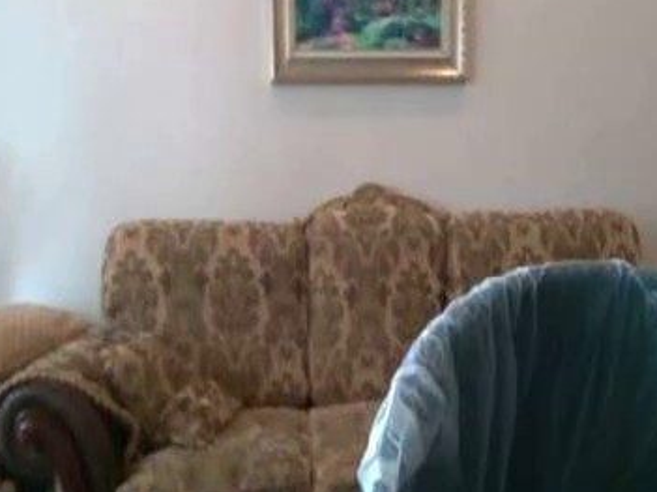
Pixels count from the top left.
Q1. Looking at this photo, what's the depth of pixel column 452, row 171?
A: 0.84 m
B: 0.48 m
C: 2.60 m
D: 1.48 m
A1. C

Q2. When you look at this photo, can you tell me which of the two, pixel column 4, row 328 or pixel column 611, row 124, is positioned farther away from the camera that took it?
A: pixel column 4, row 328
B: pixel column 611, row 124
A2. B

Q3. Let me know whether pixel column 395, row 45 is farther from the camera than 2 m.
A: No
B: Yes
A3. B

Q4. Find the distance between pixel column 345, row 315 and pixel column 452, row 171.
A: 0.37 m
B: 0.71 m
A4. B

